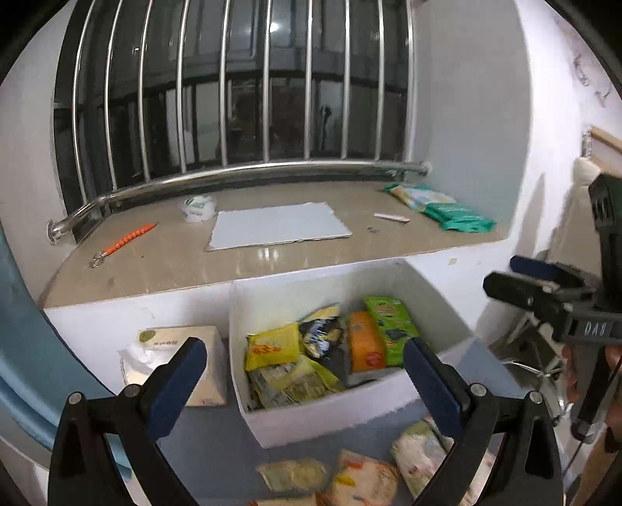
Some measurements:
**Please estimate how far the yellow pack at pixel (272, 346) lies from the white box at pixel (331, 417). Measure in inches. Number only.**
5.2

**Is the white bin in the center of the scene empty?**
No, the white bin contains several colorful packets.

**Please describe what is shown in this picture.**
The picture shows a white bin of colorful packets below a window ledge with metal bars, with more packages lying nearby and black gripper jaws in the foreground.

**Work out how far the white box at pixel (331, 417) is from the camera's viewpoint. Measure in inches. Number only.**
8.5

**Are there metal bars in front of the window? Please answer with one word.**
Yes

